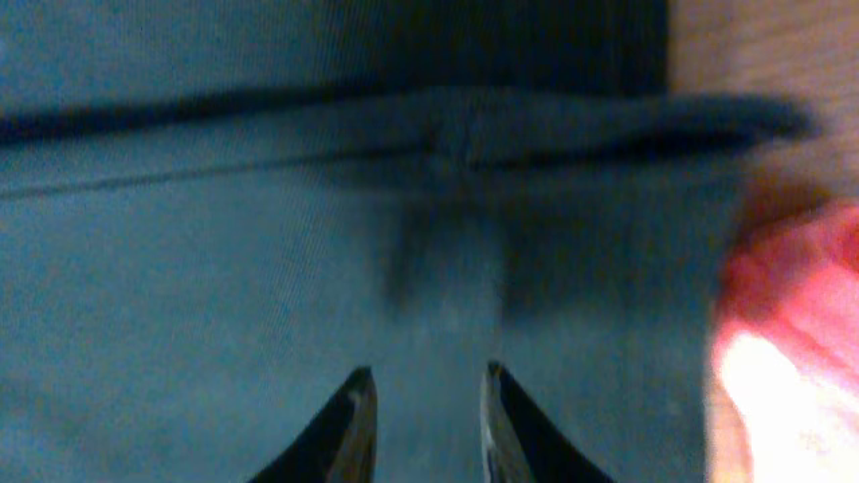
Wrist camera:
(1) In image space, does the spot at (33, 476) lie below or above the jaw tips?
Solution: below
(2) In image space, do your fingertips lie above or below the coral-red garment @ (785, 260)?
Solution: below
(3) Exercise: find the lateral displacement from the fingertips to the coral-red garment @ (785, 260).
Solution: 71 mm right
